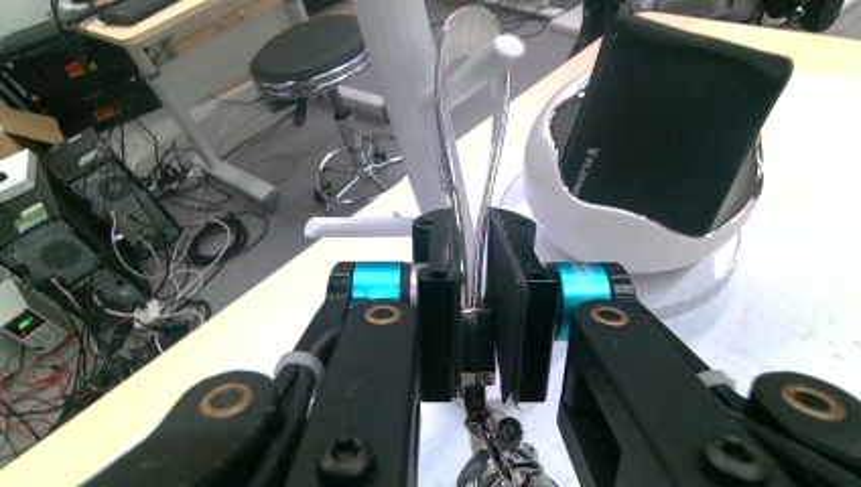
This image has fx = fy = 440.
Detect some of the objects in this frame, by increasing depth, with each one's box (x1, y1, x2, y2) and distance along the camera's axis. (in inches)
black case: [560, 14, 792, 235]; 9.3 in
white bowl: [524, 77, 764, 274]; 9.4 in
wooden desk: [0, 14, 861, 485]; 10.3 in
black round stool: [250, 14, 402, 215]; 38.6 in
wooden desk: [79, 0, 307, 209]; 39.6 in
black computer tower: [0, 160, 150, 310]; 43.6 in
black computer tower: [47, 128, 181, 250]; 50.6 in

